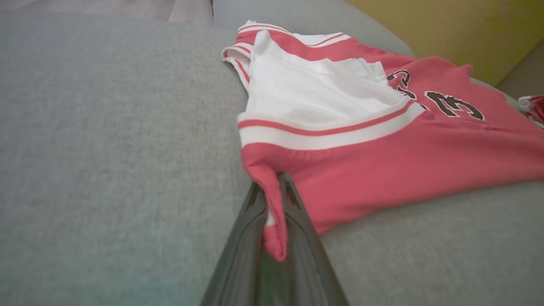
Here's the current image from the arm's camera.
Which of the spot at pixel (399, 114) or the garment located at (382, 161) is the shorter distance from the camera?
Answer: the garment located at (382, 161)
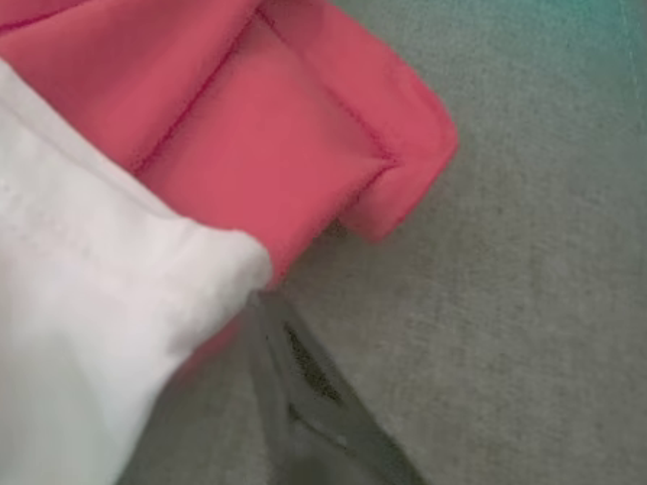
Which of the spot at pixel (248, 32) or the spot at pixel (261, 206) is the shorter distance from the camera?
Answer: the spot at pixel (261, 206)
